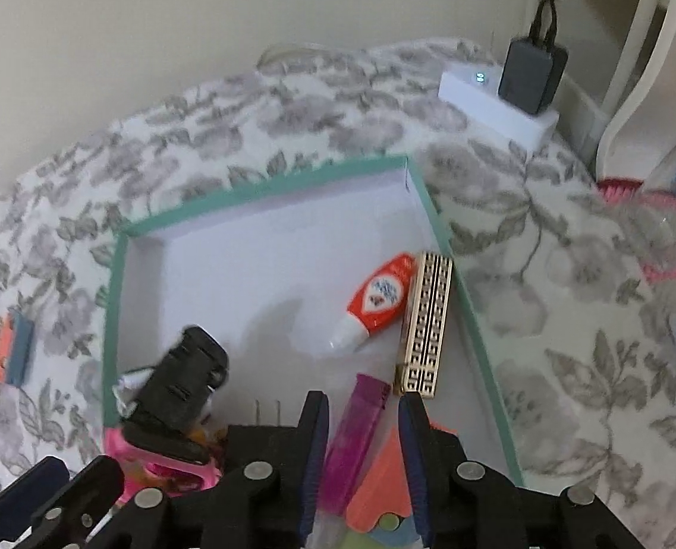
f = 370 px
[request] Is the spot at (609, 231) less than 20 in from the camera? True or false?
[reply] True.
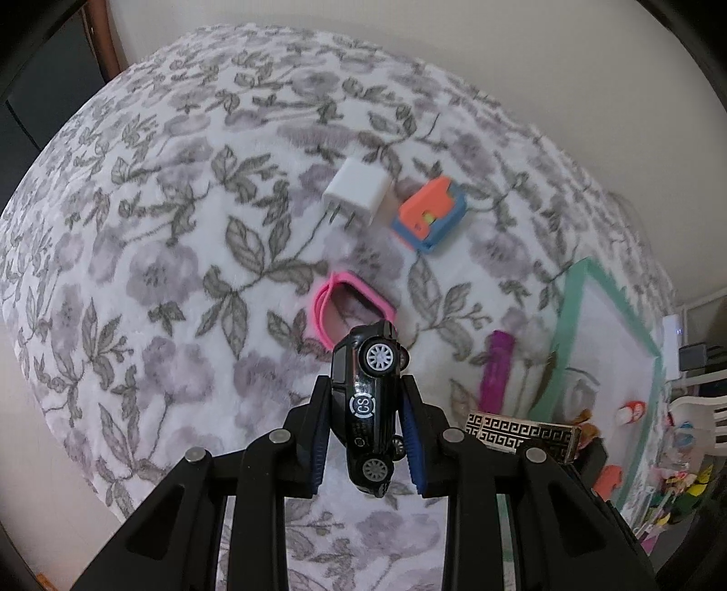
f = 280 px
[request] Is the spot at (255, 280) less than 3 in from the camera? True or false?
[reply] False.
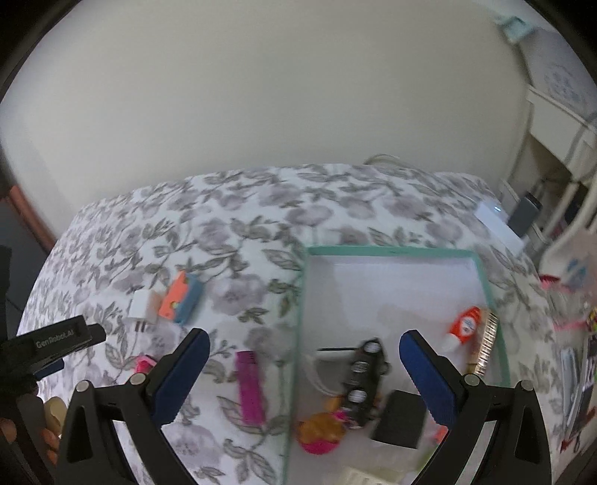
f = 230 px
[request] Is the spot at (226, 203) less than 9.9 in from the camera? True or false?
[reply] False.
